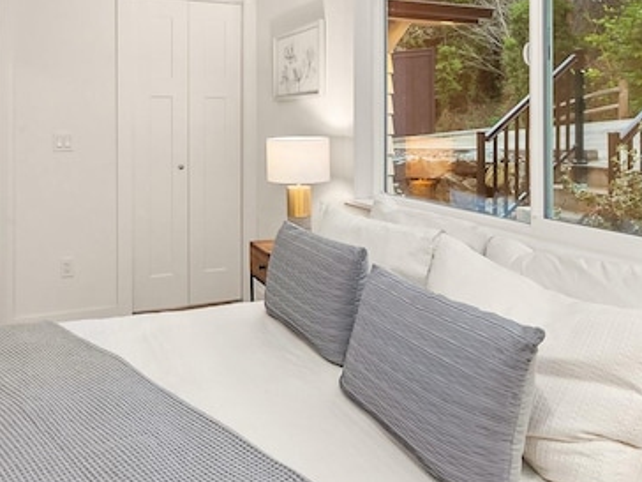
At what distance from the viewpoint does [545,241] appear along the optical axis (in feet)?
7.43

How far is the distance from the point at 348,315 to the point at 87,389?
777 millimetres

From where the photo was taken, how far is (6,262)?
149 inches

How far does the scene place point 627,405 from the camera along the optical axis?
54.2 inches

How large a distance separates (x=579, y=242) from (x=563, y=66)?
580 mm

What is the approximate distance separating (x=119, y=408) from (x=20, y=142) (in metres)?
2.75

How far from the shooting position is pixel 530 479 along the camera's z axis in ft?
4.66

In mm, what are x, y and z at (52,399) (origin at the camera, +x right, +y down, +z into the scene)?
(-661, 391, 1593)

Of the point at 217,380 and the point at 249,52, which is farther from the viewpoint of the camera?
the point at 249,52

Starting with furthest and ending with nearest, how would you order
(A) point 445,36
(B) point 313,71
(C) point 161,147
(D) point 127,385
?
(C) point 161,147 → (B) point 313,71 → (A) point 445,36 → (D) point 127,385

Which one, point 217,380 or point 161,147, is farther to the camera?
point 161,147

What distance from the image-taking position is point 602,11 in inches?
83.9

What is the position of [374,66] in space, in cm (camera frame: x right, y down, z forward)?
(25, -83, 322)

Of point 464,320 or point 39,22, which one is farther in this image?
point 39,22

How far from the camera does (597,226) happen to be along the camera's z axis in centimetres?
219

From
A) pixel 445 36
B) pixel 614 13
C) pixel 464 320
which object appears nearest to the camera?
pixel 464 320

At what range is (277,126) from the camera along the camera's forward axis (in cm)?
411

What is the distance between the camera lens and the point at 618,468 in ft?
4.43

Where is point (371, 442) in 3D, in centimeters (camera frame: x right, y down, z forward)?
(11, 44, 152)

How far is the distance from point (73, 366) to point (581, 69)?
179 cm

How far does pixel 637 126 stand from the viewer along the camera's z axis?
2035mm

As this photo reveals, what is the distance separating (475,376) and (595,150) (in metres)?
1.14

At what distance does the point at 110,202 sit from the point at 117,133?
0.43 meters
